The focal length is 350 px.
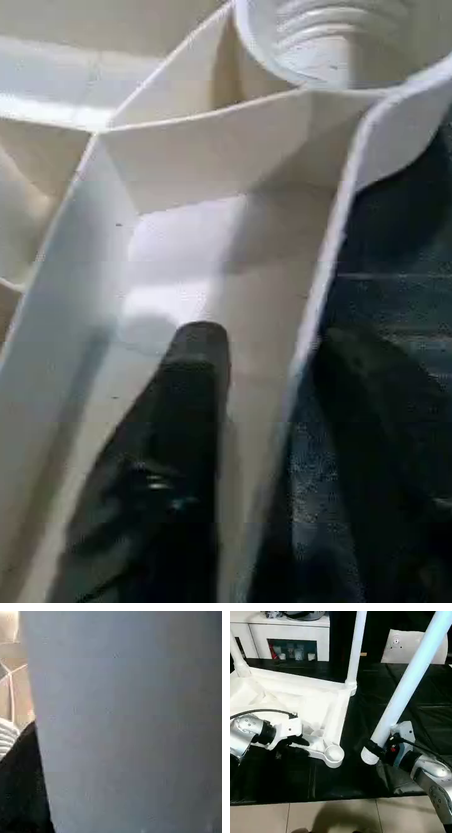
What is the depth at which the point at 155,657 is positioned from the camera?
1.75 inches

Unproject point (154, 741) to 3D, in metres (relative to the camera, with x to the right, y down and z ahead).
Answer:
(0.006, 0.003, 0.052)

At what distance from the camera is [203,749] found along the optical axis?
0.05 meters

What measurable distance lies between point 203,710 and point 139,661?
11mm

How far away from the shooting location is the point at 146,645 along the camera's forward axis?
4.4 cm

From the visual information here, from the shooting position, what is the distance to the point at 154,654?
44 mm

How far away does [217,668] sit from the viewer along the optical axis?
44mm

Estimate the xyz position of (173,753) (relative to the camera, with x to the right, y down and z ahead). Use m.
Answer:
(0.009, 0.005, 0.052)

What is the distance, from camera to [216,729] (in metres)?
0.05

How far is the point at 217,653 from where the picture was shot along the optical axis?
0.140 feet

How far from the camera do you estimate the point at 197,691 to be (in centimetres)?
4.6

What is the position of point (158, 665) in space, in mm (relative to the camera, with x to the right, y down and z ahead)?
(6, -7, 45)

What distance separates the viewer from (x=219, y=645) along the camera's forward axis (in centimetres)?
4.2
